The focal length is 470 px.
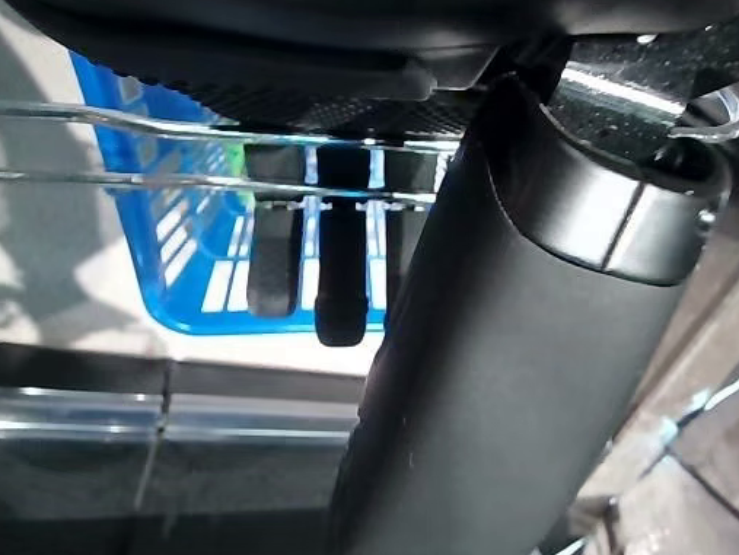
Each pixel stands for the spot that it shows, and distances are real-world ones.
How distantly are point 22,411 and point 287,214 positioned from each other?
0.521 m

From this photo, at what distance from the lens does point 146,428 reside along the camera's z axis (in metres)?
0.573

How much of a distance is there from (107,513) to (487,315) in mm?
708

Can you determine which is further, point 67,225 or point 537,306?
point 67,225

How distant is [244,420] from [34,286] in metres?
0.288

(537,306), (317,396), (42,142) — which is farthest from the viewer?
(317,396)

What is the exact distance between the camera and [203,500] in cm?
65.6

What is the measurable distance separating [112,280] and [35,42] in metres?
0.259

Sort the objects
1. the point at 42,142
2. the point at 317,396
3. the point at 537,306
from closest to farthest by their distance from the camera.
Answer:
1. the point at 537,306
2. the point at 42,142
3. the point at 317,396

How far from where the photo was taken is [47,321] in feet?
1.889

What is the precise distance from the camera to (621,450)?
90.3 cm

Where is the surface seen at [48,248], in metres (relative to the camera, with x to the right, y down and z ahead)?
(-0.352, -0.033, 0.536)

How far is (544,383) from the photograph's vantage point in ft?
0.223

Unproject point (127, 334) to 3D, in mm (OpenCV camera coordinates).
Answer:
(-302, 70, 614)

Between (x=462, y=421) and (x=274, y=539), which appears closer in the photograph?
(x=462, y=421)

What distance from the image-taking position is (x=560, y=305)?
0.204 ft

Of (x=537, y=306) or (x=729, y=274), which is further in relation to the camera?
(x=729, y=274)

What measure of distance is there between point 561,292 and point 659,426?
1031 mm

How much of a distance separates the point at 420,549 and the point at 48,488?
64.4 centimetres

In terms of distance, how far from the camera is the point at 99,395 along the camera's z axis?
57.4cm

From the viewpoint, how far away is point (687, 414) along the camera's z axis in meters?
0.909

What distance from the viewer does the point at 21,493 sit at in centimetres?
56.4

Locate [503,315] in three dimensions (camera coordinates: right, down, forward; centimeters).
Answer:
(1.8, 0.5, 6.4)
